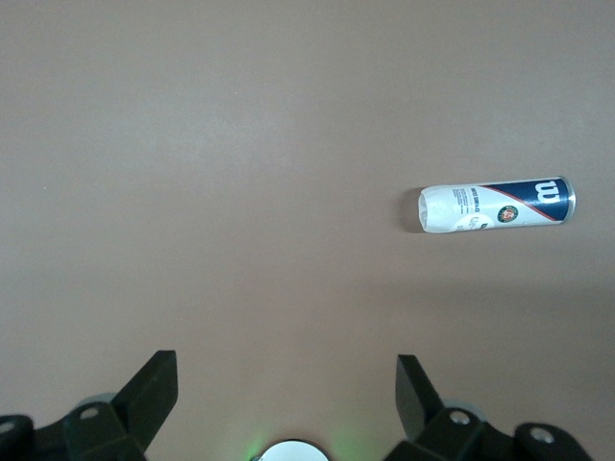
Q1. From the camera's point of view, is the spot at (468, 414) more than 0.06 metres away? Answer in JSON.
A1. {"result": true}

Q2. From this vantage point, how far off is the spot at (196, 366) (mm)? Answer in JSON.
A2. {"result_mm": 697}

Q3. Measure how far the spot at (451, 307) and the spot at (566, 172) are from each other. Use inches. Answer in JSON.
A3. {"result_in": 11.6}

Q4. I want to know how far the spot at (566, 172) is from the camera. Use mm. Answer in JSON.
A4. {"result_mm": 609}

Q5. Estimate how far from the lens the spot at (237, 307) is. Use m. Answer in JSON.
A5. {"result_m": 0.675}

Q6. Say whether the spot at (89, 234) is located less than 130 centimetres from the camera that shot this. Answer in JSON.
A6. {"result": true}

